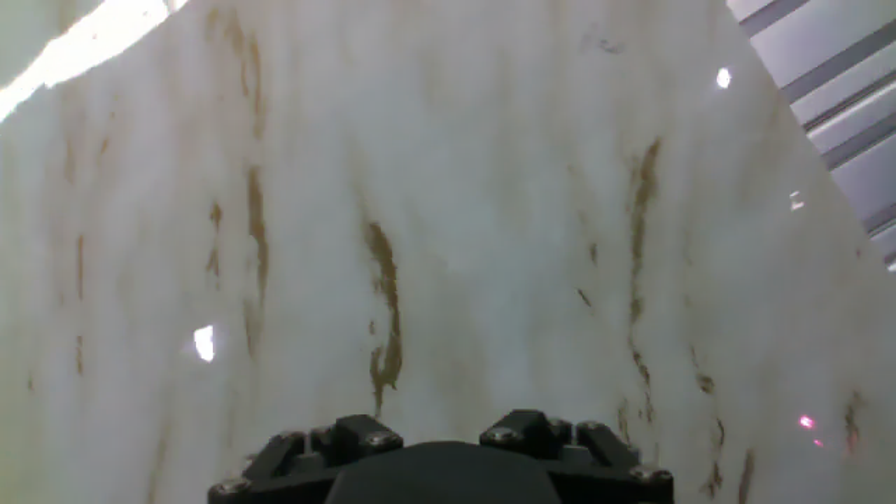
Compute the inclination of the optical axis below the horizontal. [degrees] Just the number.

83

